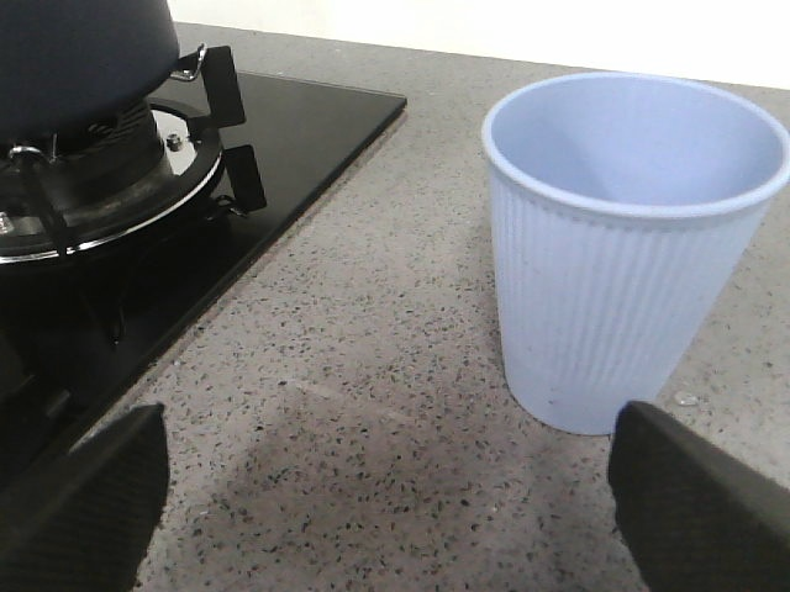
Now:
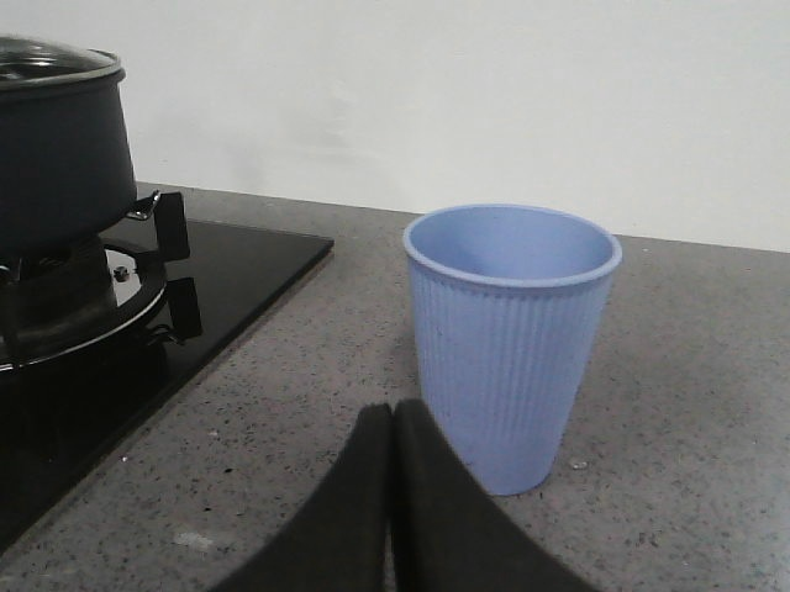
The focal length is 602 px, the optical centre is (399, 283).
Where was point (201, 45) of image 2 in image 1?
out of view
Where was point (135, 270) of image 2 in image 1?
[188, 138]
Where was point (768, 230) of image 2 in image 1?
out of view
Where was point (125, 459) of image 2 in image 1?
[177, 363]
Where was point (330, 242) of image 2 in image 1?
[403, 100]
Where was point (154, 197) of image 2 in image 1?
[200, 53]
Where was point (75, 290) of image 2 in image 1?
[124, 165]
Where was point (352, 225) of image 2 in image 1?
[429, 76]
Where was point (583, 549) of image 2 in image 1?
hidden
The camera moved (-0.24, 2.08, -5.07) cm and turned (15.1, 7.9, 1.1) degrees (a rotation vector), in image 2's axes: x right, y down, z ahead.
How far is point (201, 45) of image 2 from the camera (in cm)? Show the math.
Match in image 1: out of view, so can't triangulate
Depth ≈ 56.8 cm
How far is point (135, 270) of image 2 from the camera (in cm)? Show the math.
Match in image 1: (188, 138)
Lens distortion: small
With the camera's turn undone = (188, 138) rotated by (-15.1, -7.9, -1.1) degrees = (95, 301)
Disparity in x = 95 - 135 = -40 px
Pixels from centre = 95 - 399 = -304 px
Depth = (focal length * move right - pixels from centre * move ahead) / disparity = (602 * (-0.24) - (-304) * (-5.07)) / (-40) = (-144.48 - 1541.28) / (-40) = -1685.76 / (-40) = 42.1 cm
